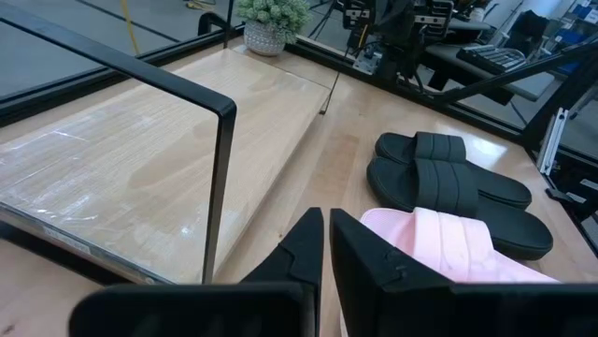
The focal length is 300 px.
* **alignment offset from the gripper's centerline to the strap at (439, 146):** Right by 18.1 cm and down by 5.5 cm
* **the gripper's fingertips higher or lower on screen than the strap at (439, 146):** Lower
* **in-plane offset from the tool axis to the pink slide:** Right by 12.0 cm and down by 9.8 cm
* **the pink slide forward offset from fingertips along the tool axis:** 14.3 cm
